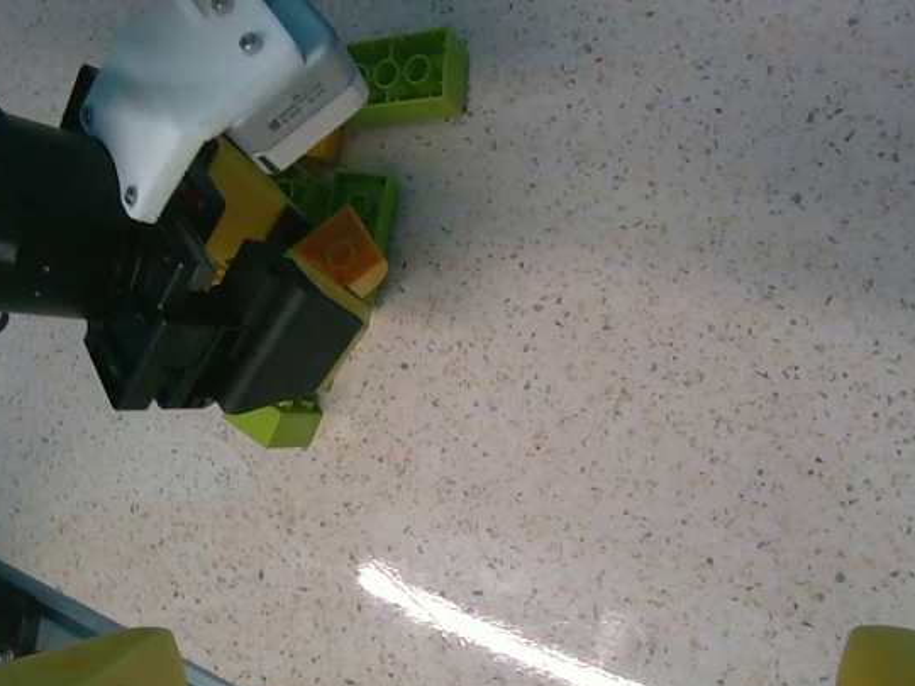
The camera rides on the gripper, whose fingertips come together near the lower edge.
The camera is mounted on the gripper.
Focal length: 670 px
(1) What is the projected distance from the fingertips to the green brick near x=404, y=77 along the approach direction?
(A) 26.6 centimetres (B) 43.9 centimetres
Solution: A
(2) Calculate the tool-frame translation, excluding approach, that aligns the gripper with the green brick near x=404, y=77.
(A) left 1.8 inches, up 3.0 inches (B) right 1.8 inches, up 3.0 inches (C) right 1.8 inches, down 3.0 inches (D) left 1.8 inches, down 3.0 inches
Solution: A
